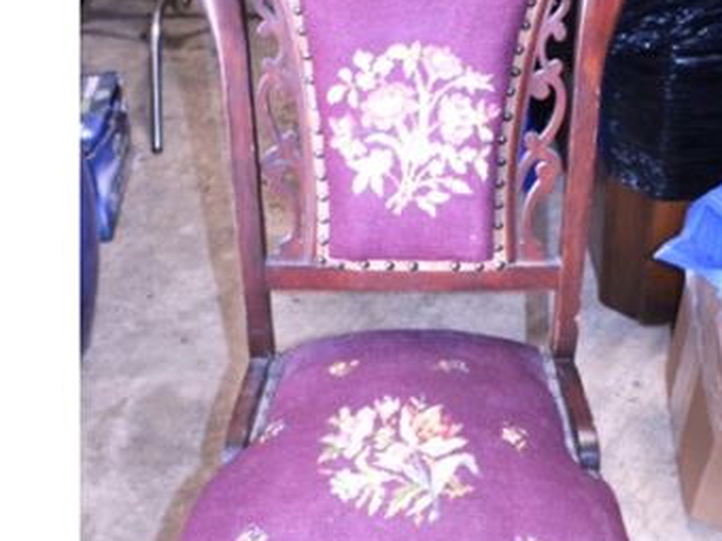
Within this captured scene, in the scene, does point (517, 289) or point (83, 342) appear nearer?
point (517, 289)

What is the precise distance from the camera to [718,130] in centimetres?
198

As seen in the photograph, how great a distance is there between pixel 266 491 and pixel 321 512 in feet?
0.23

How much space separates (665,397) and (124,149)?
4.77 feet

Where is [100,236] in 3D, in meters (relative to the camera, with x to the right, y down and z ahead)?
(-0.57, -0.07, 2.59)

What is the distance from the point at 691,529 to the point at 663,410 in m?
0.29

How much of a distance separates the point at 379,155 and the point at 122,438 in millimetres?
1003

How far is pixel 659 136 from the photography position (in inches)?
78.1

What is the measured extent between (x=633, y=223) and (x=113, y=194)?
46.6 inches

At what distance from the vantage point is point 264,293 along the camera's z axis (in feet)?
4.68

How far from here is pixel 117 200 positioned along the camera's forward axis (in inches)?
107

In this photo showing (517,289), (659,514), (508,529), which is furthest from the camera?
(659,514)

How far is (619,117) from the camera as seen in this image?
207cm

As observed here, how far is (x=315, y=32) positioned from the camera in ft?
4.04

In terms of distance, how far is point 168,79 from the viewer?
10.6ft

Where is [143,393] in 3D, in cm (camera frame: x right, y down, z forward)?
(-41, 23, 219)

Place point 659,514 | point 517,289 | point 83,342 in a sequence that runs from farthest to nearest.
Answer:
point 83,342
point 659,514
point 517,289

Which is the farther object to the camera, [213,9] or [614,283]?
[614,283]

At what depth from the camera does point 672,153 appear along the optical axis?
2.00m

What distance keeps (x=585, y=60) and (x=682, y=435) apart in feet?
2.96

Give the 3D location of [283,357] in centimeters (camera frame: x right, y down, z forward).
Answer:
(-10, 11, 149)

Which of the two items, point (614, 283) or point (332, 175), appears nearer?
point (332, 175)

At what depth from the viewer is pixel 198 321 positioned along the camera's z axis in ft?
7.78
